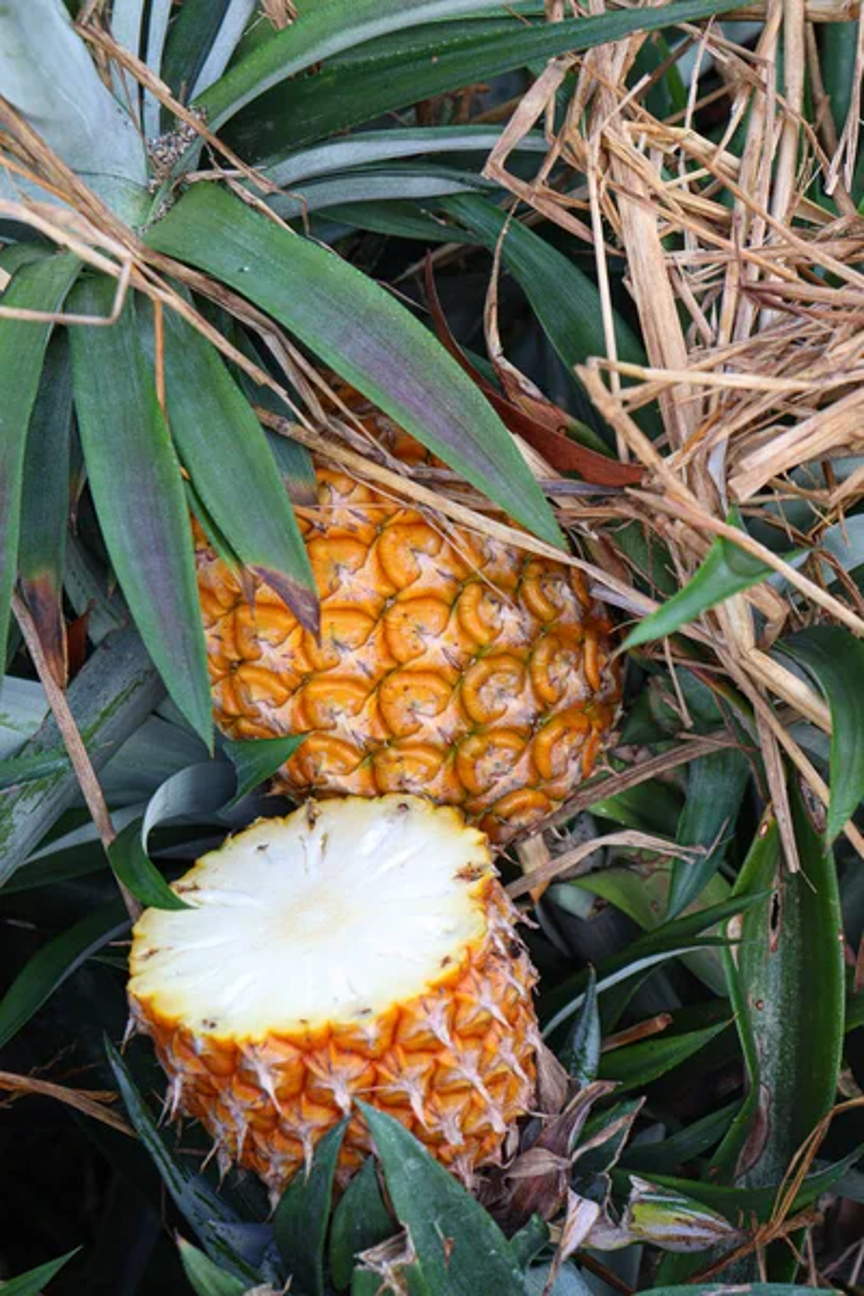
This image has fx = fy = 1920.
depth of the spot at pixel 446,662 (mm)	587
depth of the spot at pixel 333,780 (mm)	596
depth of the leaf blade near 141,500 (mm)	513
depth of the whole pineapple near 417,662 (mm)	585
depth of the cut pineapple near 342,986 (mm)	531
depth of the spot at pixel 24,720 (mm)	590
